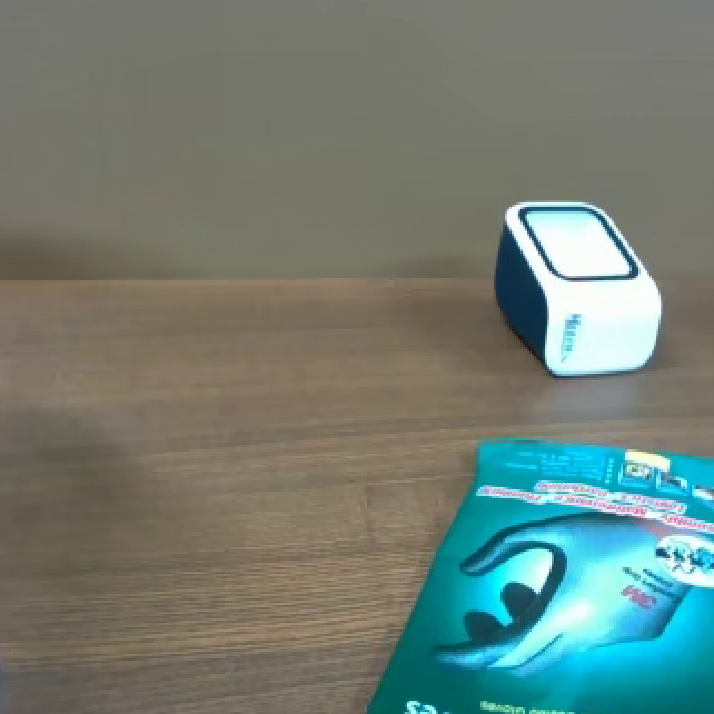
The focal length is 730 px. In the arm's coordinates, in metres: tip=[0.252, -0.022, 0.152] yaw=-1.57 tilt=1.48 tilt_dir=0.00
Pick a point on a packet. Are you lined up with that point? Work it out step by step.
Packet: pixel (557, 686)
Spot straight below the gripper: below the picture
Error right in the picture ≈ 0.077 m
Error up in the picture ≈ 0.103 m
Picture right, in the arm's axes = (cos(yaw), sin(yaw)) = (cos(-1.57), sin(-1.57)) = (0.001, -1.000)
Picture up, in the arm's axes = (-sin(yaw), cos(yaw)) = (1.000, 0.001)
Move = error right × picture right + error up × picture up = 0.077 × (0.001, -1.000) + 0.103 × (1.000, 0.001) = (0.103, -0.077) m
New position = tip + move = (0.252, -0.022) + (0.103, -0.077) = (0.355, -0.099) m
Length of the move = √(0.103² + (-0.077)²) = 0.129 m
Lined up (within 0.02 m)? 0.129 ≥ 0.02, so no
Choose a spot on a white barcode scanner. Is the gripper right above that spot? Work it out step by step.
White barcode scanner: pixel (577, 292)
Spot straight below the gripper: below the picture
Error right in the picture ≈ 0.142 m
Error up in the picture ≈ 0.382 m
Picture right, in the arm's axes = (cos(yaw), sin(yaw)) = (cos(-1.57), sin(-1.57)) = (0.001, -1.000)
Picture up, in the arm's axes = (-sin(yaw), cos(yaw)) = (1.000, 0.001)
Move = error right × picture right + error up × picture up = 0.142 × (0.001, -1.000) + 0.382 × (1.000, 0.001) = (0.382, -0.142) m
New position = tip + move = (0.252, -0.022) + (0.382, -0.142) = (0.634, -0.164) m
Length of the move = √(0.382² + (-0.142)²) = 0.408 m
Lined up (within 0.02 m)? 0.408 ≥ 0.02, so no
